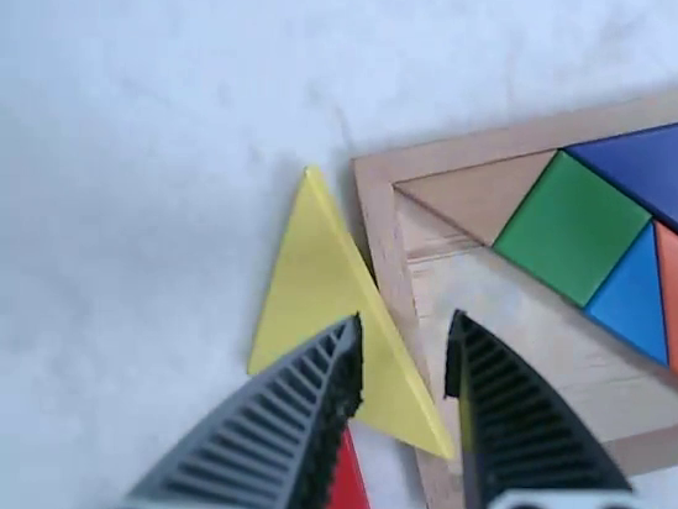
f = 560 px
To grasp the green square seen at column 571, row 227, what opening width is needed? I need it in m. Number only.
0.034
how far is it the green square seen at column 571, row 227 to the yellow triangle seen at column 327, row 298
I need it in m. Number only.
0.075
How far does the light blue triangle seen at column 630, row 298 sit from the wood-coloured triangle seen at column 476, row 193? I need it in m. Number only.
0.057
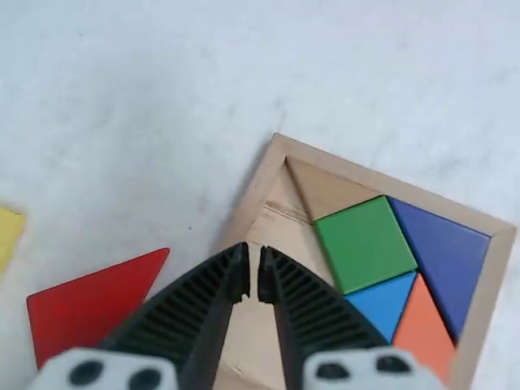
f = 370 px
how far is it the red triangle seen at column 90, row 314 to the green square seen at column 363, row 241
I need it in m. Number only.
0.124
